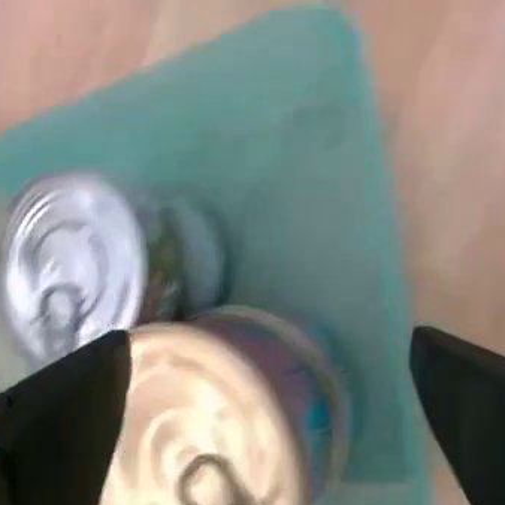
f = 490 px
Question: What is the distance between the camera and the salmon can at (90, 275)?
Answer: 7.7 in

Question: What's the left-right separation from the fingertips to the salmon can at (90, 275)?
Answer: 2.6 in to the left

